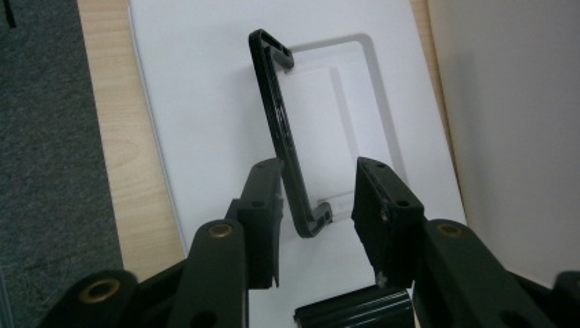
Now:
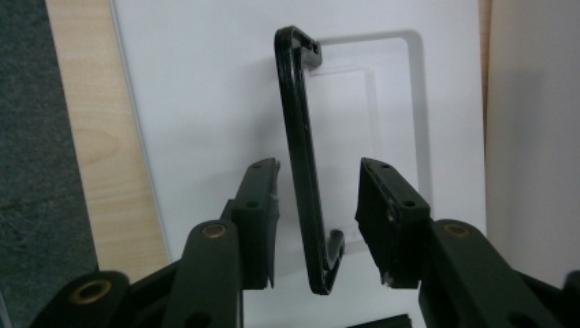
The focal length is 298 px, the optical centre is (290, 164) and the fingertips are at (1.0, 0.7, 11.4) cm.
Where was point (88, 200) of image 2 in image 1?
[113, 198]
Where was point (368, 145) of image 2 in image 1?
[342, 133]
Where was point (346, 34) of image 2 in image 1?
[311, 41]
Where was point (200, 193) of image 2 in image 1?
[209, 192]
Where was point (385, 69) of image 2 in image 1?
[346, 66]
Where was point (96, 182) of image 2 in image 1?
[120, 182]
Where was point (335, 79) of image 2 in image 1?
[306, 77]
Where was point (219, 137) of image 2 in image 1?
[218, 138]
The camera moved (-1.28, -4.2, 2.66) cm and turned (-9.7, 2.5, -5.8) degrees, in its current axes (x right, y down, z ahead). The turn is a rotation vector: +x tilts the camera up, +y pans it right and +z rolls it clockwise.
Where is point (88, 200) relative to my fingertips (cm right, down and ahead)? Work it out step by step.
Match in image 1: (113, 198)
Lens distortion: small
Without the rotation = (113, 198) rotated by (9.7, -2.5, 5.8) degrees = (95, 128)
Shift in y = 128 − 200 = -72 px
Pixels from centre = 128 − 164 = -36 px
Depth = (focal length × move down − pixels from centre × move ahead) / shift = (298 × (-4.2) − (-36) × 2.66) / (-72) = (-1251.6 − (-95.76)) / (-72) = -1155.84 / (-72) = 16.1 cm
Right of the camera ≈ -11.1 cm
Down from the camera ≈ 2.0 cm
From the fingertips = (right, down, depth) − fingertips = (-11.1, 2.0, 16.1) − (1.0, 0.7, 11.4) = (-12.1, 1.3, 4.7) cm
Between the fingers? no
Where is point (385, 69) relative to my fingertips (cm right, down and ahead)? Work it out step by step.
Match in image 1: (346, 66)
Lens distortion: small
Without the rotation = (346, 66) rotated by (9.7, -2.5, 5.8) degrees = (349, 14)
Shift in y = 14 − 69 = -55 px
Pixels from centre = 14 − 164 = -150 px
Depth = (focal length × move down − pixels from centre × move ahead) / shift = (298 × (-4.2) − (-150) × 2.66) / (-55) = (-1251.6 − (-399)) / (-55) = -852.6 / (-55) = 15.5 cm
Right of the camera = (x − centre x) × depth / focal length = (385 − 290) × 15.5 / 298 = 4.9 cm
Down from the camera = (y − centre y) × depth / focal length = (69 − 164) × 15.5 / 298 = -4.9 cm
From the fingertips = (right, down, depth) − fingertips = (4.9, -4.9, 15.5) − (1.0, 0.7, 11.4) = (3.9, -5.6, 4.1) cm
Between the fingers? no
